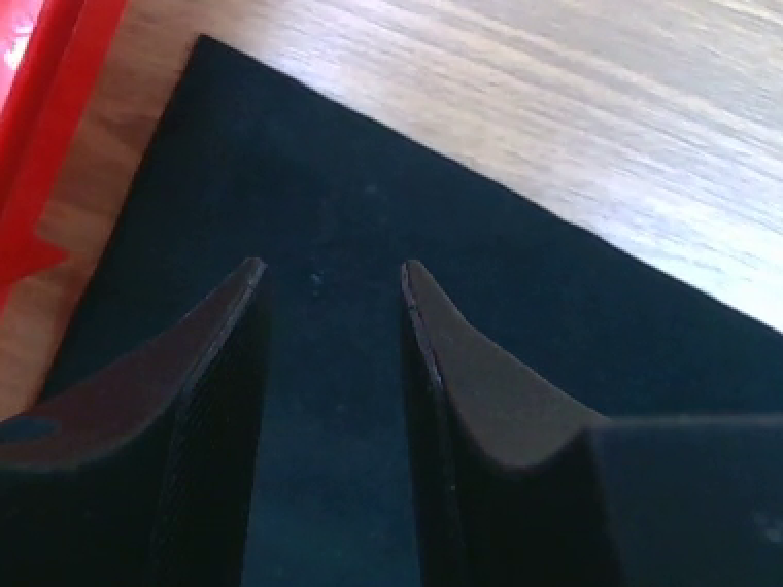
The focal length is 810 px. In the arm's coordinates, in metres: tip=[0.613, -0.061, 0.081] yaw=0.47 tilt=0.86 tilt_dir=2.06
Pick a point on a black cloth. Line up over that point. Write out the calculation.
Black cloth: at (260, 167)
Spot straight below the gripper: (344, 251)
Gap right in the image ~ -0.021 m
Gap up in the image ~ 0.021 m
Image right, in the arm's axes = (cos(yaw), sin(yaw)) = (cos(0.47), sin(0.47)) = (0.892, 0.453)
Image up, in the arm's axes = (-sin(yaw), cos(yaw)) = (-0.453, 0.892)
Move = gap right * image right + gap up * image up = -0.021 * (0.892, 0.453) + 0.021 * (-0.453, 0.892) = (-0.028, 0.009) m
Goal = tip + move = (0.613, -0.061) + (-0.028, 0.009) = (0.585, -0.052) m
Length of the move = sqrt((-0.028)**2 + 0.009**2) = 0.029 m
Lined up before moving (within 0.02 m)? 0.029 >= 0.02, so no
